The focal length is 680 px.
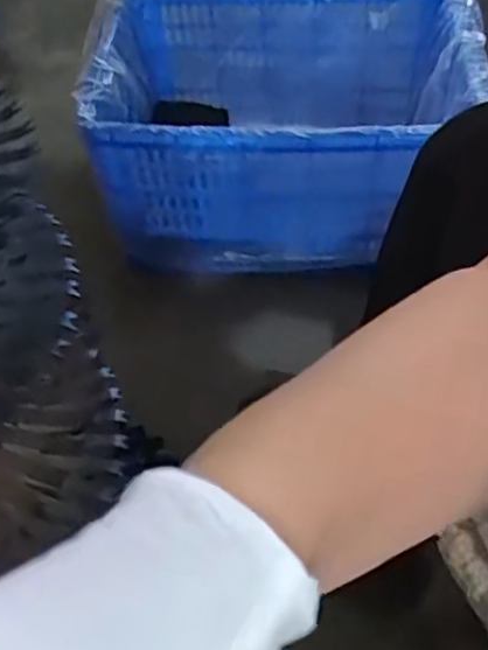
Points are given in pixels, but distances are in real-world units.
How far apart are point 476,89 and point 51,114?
871 mm

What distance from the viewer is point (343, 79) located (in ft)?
3.542

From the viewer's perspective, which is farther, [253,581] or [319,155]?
[319,155]

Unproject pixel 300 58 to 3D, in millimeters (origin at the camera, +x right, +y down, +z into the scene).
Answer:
(89, -420, 1065)

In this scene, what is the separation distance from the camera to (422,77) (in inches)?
40.56

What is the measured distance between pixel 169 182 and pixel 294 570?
74.2 cm

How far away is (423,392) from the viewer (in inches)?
9.57

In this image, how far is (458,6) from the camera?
87.5 centimetres

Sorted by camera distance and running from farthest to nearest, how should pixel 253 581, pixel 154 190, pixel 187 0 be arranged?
pixel 187 0, pixel 154 190, pixel 253 581

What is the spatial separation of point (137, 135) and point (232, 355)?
1.014 feet

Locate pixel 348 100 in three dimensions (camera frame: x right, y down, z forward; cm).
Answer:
(17.3, -37.1, 111.6)

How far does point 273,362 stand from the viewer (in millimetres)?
921

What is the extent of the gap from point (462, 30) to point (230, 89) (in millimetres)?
405

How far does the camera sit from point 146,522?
0.143 meters

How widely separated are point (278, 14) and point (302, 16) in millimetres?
37

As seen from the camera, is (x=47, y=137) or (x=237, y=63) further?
(x=47, y=137)

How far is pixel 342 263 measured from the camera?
2.990 ft

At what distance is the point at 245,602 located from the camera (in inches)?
5.19

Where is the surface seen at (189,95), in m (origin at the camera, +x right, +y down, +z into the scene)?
(-0.090, -0.381, 1.126)

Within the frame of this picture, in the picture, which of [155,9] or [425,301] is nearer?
[425,301]

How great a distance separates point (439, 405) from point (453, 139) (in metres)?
0.310

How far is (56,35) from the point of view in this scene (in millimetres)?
1720

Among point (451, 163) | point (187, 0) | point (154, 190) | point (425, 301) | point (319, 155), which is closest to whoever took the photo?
point (425, 301)
